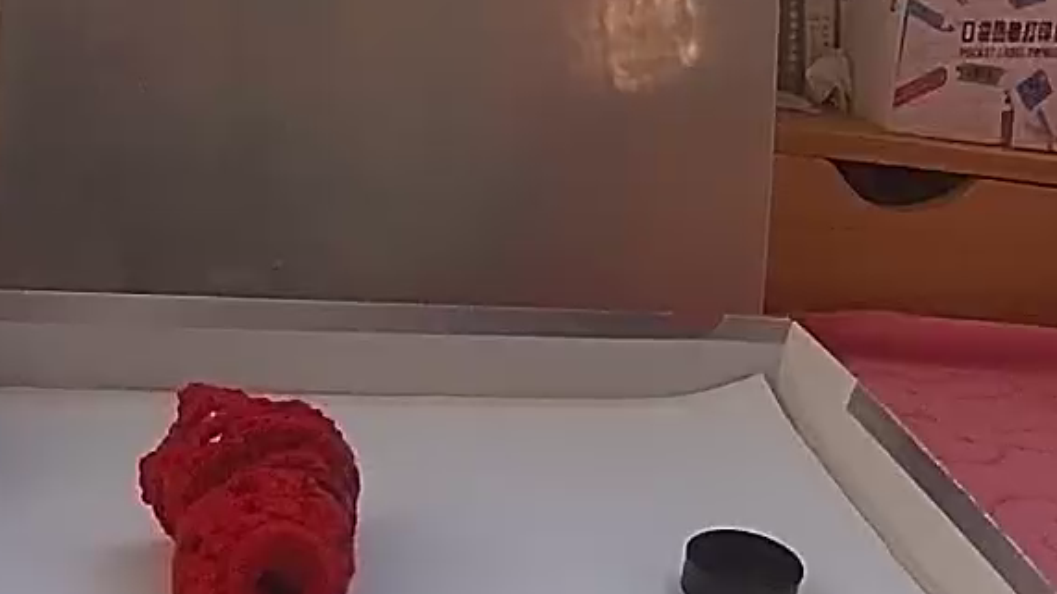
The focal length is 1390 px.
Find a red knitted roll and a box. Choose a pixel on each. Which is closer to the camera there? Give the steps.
Red knitted roll: pixel (248, 482), depth ~ 31.9 cm
Box: pixel (980, 30), depth ~ 54.1 cm
Compare the depths: 31.9 < 54.1
Closer: red knitted roll
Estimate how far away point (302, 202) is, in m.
0.49
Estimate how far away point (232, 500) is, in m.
0.31
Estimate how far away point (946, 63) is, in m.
0.55
